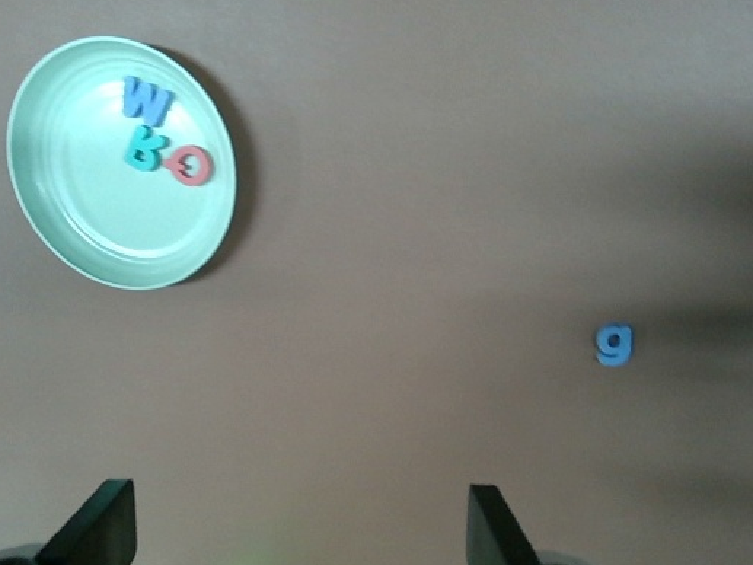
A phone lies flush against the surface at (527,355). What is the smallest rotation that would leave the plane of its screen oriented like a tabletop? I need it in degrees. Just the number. 0
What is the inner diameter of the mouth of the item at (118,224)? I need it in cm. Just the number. 18.9
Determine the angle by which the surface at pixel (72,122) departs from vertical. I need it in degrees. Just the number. 85
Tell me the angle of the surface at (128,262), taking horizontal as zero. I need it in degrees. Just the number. 29
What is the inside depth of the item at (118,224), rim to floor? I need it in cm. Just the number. 2.2
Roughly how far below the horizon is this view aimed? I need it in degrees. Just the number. 71
